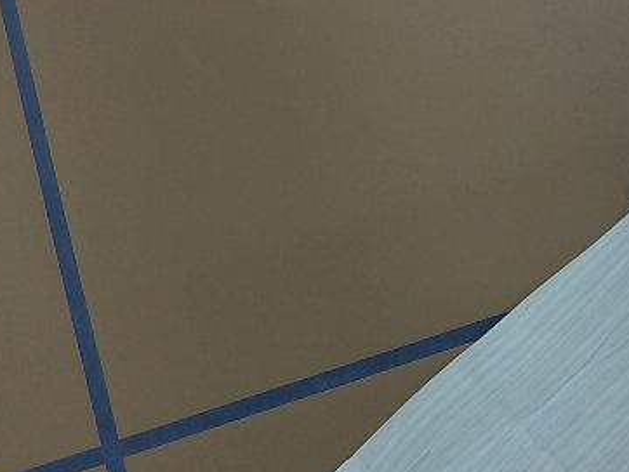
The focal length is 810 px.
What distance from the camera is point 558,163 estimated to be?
481 mm

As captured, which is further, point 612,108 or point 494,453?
point 612,108

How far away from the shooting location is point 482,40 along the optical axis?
1.649 ft

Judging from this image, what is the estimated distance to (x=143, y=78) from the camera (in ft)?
1.65

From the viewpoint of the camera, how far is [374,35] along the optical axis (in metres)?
0.51

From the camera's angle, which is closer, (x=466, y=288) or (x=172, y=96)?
(x=466, y=288)

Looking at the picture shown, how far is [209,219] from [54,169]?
0.328 feet

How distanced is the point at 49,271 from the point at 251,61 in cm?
17.5

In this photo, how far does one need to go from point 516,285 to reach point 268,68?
20.1cm

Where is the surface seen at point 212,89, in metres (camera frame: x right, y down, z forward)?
(-0.063, -0.091, 0.500)

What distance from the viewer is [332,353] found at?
1.501 ft

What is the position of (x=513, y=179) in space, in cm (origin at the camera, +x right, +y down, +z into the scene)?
(11.9, -3.4, 47.9)

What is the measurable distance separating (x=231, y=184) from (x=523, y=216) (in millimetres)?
174

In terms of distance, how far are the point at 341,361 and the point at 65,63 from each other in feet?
0.83

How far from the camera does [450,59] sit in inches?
19.68

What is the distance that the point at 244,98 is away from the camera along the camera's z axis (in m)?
0.50

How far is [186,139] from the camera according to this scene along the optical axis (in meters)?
0.49

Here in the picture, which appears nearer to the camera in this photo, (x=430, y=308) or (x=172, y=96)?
(x=430, y=308)

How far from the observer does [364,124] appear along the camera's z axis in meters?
0.49

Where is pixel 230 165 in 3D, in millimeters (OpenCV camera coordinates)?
(-51, -43, 487)

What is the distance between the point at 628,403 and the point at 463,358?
0.305 feet
